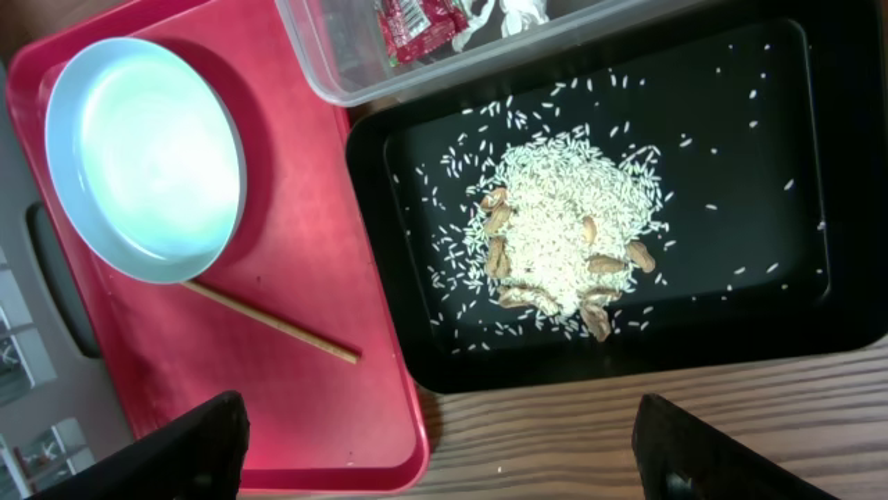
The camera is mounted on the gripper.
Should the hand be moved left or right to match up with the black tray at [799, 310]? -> Right.
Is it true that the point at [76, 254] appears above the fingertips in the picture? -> Yes.
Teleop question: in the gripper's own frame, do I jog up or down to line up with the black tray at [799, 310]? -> Down.
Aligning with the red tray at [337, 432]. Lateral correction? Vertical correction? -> Left: 8.8 cm, down: 22.7 cm.
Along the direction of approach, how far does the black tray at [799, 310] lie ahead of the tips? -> 15.8 cm.
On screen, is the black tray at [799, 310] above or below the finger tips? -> Above.
